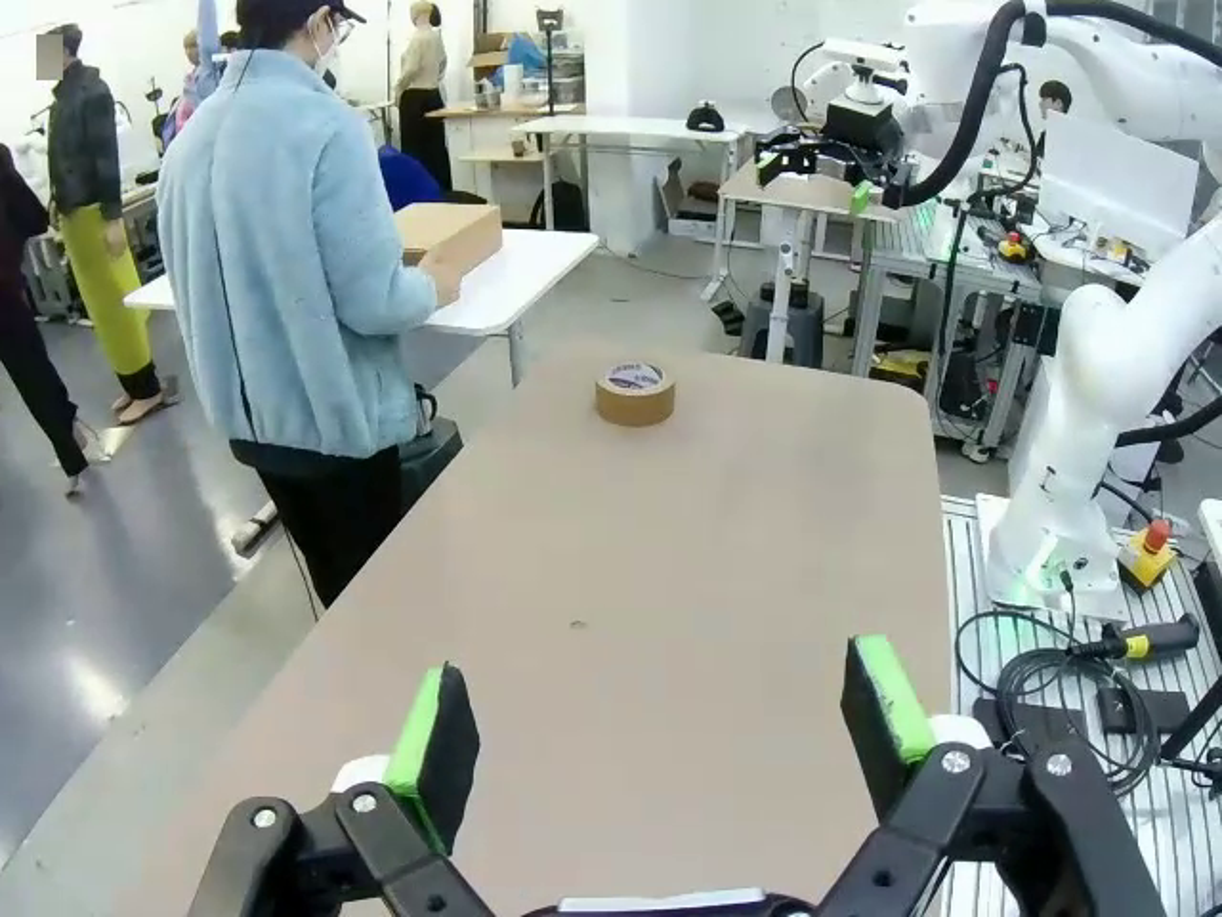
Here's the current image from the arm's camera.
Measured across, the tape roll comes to 10.6 cm.
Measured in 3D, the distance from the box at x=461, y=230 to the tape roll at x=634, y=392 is 69.0 cm.
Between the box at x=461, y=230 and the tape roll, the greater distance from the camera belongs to the box.
